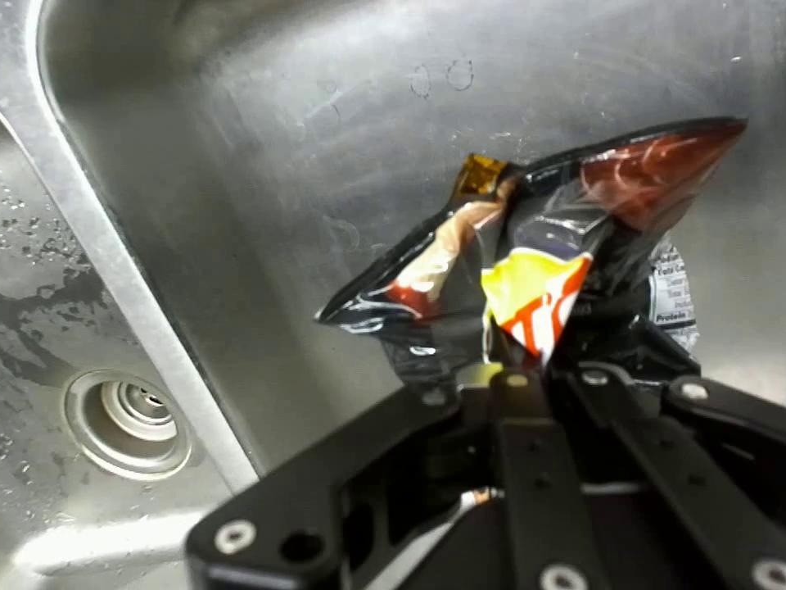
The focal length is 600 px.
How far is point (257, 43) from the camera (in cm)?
34.9
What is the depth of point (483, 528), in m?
0.087
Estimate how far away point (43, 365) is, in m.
0.499
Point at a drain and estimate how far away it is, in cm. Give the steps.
Position in the image: (126, 423)
Edge pixels: (65, 395), (188, 457)
Size in pixels = sqrt((188 - 65)^2 + (457 - 395)^2) = 138 px
Real size: about 11.7 cm
Depth = focal length * real size / size in pixels = 600 * 11.7 / 138 = 50.9 cm
